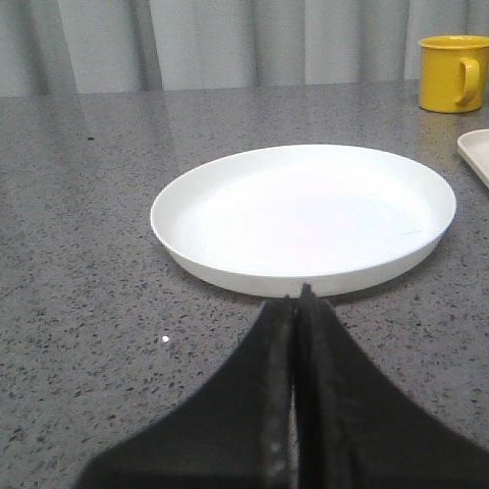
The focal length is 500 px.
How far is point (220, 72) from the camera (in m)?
0.709
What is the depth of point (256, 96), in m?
0.670
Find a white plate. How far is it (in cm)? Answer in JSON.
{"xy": [267, 221], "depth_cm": 33.2}
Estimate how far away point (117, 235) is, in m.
0.328
